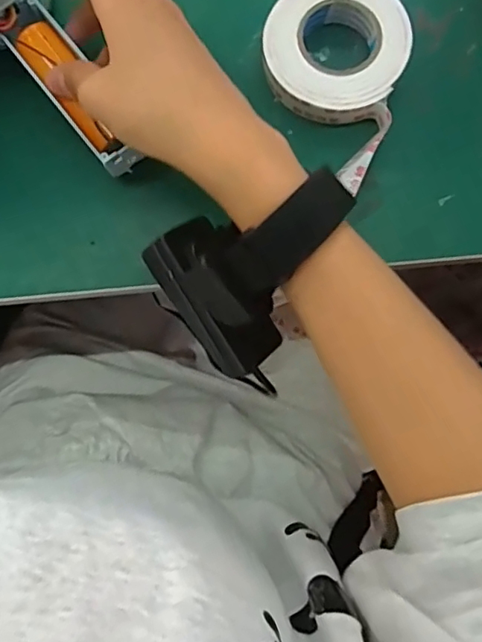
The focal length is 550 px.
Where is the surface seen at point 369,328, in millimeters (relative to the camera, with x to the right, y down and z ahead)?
(52, 1, 228)

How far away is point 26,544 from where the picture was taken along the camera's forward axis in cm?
20.8

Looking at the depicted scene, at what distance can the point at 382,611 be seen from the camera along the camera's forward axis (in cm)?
21.5

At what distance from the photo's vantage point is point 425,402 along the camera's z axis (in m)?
0.225

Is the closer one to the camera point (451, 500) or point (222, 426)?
point (451, 500)

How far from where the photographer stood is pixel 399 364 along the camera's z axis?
0.748 ft

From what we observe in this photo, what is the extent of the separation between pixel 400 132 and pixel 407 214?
44mm

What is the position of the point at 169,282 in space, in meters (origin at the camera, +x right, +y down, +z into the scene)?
(-0.031, -0.018, 0.238)

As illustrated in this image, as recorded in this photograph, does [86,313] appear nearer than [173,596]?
No

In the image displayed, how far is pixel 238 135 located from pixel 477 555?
0.562 feet

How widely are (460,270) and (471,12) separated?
530 millimetres

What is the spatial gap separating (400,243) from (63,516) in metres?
0.197

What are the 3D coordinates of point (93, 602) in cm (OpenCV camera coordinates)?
(-4.8, 8.9, 19.2)

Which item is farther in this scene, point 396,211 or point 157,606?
point 396,211

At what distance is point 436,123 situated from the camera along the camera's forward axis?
0.285 meters

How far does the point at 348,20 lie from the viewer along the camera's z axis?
28.6 cm

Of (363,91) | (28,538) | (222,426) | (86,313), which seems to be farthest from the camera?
(86,313)

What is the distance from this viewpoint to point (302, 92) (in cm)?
26.9

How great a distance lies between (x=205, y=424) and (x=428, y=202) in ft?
0.697

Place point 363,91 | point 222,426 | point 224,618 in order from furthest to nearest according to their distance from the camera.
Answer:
point 222,426 > point 363,91 > point 224,618

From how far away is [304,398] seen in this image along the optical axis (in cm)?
45.2

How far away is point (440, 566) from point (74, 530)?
0.132 meters

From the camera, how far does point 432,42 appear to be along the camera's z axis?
11.25 inches
